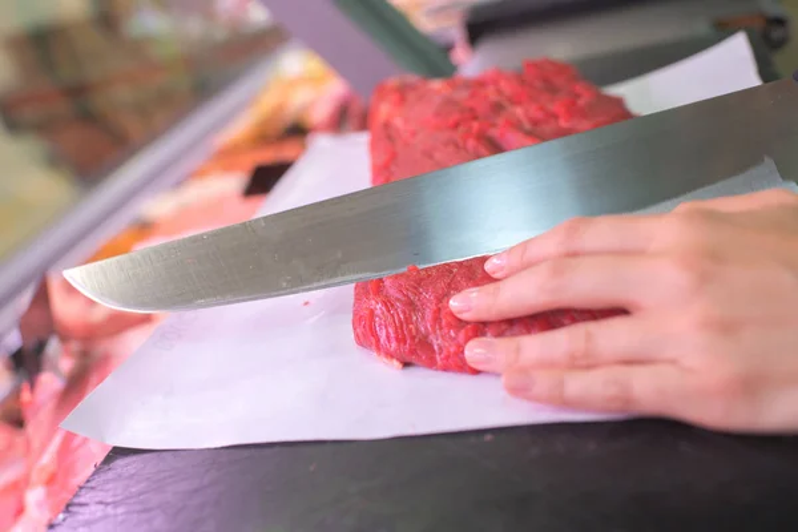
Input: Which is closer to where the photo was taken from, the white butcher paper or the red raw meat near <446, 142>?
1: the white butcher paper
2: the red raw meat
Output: 1
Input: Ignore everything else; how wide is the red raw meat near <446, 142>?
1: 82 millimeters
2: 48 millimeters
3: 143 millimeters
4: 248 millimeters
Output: 3
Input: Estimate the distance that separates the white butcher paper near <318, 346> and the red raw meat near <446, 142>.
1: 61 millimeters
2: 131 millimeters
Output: 2
